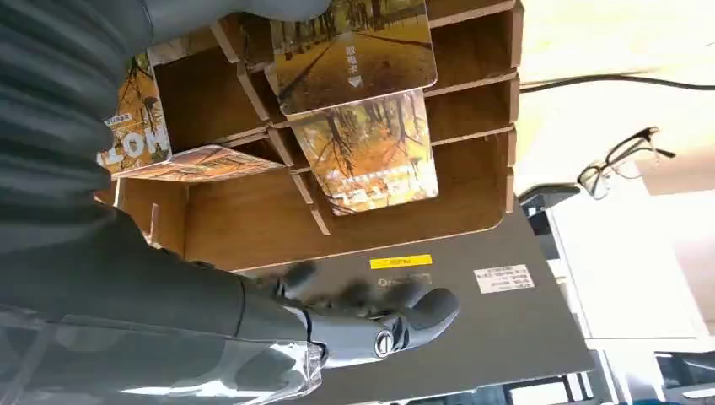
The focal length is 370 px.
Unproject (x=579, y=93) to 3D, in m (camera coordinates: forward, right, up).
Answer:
(0.333, 0.204, 0.103)

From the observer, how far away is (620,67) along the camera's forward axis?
0.30 meters

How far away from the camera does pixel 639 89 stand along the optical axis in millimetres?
337

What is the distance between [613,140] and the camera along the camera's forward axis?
0.44m

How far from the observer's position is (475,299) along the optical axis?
40.8cm

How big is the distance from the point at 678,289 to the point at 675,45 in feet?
1.03

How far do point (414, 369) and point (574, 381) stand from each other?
6.05 meters

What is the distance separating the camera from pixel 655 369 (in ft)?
15.98

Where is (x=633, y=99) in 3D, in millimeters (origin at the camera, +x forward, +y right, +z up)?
(354, 270, 103)

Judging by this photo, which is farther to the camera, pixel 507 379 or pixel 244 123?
pixel 507 379

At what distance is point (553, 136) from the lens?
0.41 metres

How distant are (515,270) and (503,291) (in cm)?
3.4

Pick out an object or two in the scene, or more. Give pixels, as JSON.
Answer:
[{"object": "cards", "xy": [364, 148]}]

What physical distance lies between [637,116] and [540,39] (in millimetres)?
213

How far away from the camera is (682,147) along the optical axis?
1.602ft

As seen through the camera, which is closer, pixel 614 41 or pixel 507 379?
pixel 614 41

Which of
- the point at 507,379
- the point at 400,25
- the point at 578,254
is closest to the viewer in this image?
the point at 400,25

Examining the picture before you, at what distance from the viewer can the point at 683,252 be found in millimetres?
661
